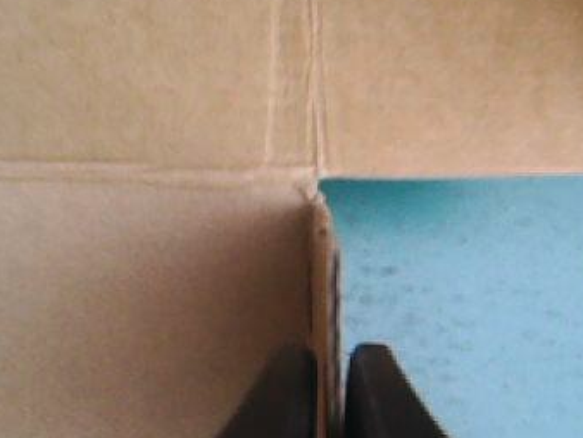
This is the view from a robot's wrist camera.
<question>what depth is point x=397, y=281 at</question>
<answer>25.2cm</answer>
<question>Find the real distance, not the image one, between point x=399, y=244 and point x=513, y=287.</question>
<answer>4.0cm</answer>
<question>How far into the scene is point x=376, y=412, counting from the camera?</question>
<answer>9.7cm</answer>
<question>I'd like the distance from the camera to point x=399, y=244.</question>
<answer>25.3cm</answer>
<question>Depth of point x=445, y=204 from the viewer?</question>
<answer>25.8cm</answer>
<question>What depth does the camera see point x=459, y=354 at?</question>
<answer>25.6cm</answer>
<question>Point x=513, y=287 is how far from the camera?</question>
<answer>26.2cm</answer>
